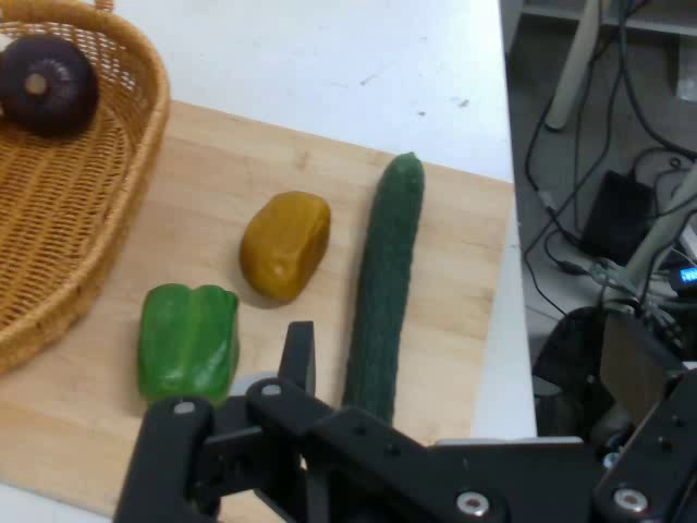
The point at [284, 179] and the green pepper at [187, 341] differ in depth, and the closer of them is the green pepper at [187, 341].
From the look of it, the woven basket at [75, 207] is 0.540m from the camera.
The camera sees the cucumber at [383, 287] at a depth of 0.477m.
The camera is separated from the point at [486, 24] by 0.752m.
